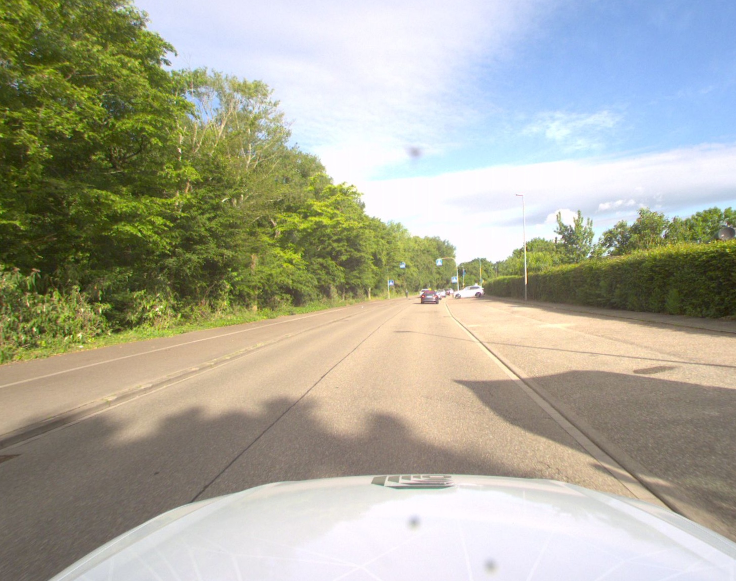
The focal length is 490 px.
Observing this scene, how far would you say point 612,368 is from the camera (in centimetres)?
801

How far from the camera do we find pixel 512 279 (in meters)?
50.1

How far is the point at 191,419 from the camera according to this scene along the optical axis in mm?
6844

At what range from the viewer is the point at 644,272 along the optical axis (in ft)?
59.1

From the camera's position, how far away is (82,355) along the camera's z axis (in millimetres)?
13810

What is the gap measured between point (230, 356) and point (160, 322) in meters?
8.21

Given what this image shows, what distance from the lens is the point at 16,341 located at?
12871 mm

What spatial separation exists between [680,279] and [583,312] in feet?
18.7

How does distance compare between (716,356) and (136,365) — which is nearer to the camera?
(716,356)

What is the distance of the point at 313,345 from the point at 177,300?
32.3 ft

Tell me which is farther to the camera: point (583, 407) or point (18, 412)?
point (18, 412)

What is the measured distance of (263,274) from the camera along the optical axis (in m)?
29.7

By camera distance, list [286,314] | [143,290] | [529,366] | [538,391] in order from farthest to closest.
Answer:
[286,314], [143,290], [529,366], [538,391]

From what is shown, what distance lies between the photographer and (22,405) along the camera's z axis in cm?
818

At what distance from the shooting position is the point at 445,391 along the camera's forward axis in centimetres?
739

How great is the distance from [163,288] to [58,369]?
351 inches

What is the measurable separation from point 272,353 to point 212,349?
6.45ft

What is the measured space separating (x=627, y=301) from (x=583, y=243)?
16.8m

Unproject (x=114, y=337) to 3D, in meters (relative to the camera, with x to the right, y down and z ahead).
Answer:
(-8.65, 1.59, 17.62)

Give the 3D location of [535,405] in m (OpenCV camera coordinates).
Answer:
(2.22, 1.50, 6.31)

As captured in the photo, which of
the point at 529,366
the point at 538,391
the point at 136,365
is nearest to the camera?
the point at 538,391

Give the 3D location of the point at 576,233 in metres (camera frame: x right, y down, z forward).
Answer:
(15.35, -4.11, 34.72)

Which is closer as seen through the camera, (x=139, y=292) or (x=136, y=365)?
(x=136, y=365)
